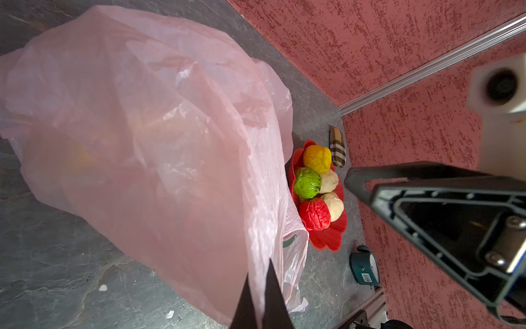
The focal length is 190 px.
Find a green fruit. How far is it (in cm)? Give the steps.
Location: (307, 184)
Endpoints: (305, 198), (309, 168)
Apparent size = √((309 - 305)² + (198 - 168)²) = 30 px
Physical size ≈ 6.6 cm
Distance = focal length × physical size / apparent size = 190 × 6.6 / 30 = 41.8 cm
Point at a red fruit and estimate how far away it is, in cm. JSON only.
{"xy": [315, 214], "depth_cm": 40.7}
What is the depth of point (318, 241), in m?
0.41
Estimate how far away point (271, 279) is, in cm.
7.7
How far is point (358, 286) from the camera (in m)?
0.57
